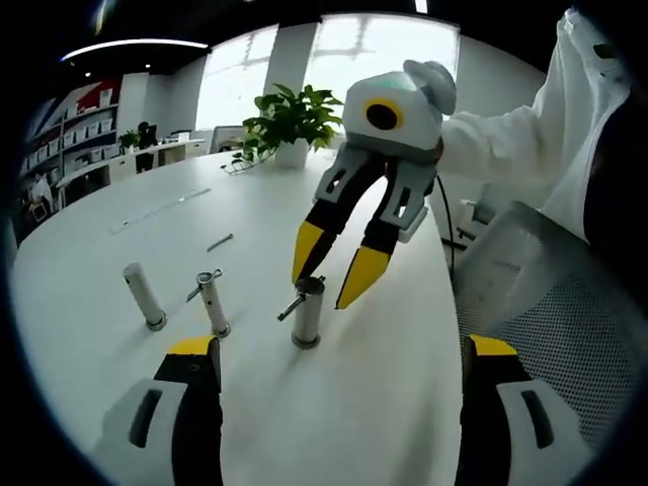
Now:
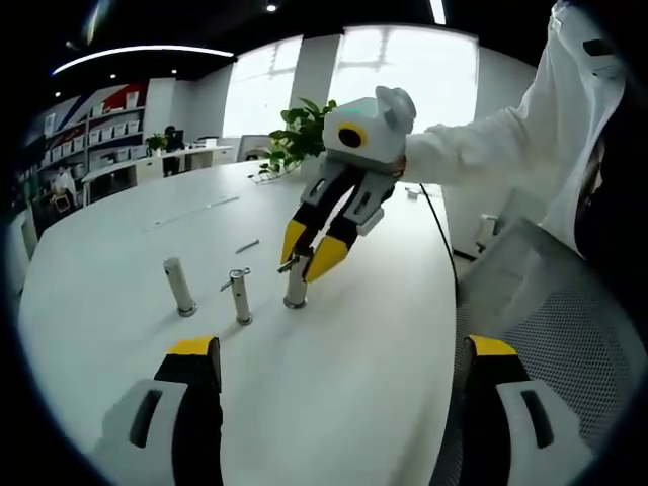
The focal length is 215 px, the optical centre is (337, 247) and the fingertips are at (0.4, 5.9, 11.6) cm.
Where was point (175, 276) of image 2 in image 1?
[137, 285]
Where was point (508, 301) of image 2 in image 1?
[504, 292]
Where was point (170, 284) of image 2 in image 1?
[133, 294]
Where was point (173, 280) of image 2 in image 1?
[136, 290]
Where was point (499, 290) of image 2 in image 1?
[493, 280]
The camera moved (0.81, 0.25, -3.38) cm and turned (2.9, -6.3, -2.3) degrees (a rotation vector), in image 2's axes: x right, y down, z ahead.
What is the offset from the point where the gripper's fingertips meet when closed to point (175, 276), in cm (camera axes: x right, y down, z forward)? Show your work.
In image 1: (137, 285)
Lens distortion: too large to triangulate
Depth by eye ≈ 16.8 cm
Right of the camera ≈ -16.2 cm
Down from the camera ≈ 2.9 cm
Offset = (right, down, depth) - fingertips = (-16.2, 2.9, 16.8) - (0.4, 5.9, 11.6) = (-16.6, -3.0, 5.2) cm
If I closed now, would that point be between the fingertips? no
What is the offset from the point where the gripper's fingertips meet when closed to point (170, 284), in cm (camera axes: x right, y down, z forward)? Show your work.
In image 1: (133, 294)
Lens distortion: too large to triangulate
Depth by eye ≈ 16.9 cm
Right of the camera ≈ -17.3 cm
Down from the camera ≈ 3.8 cm
Offset = (right, down, depth) - fingertips = (-17.3, 3.8, 16.9) - (0.4, 5.9, 11.6) = (-17.7, -2.1, 5.3) cm
If I closed now, would that point be between the fingertips? no
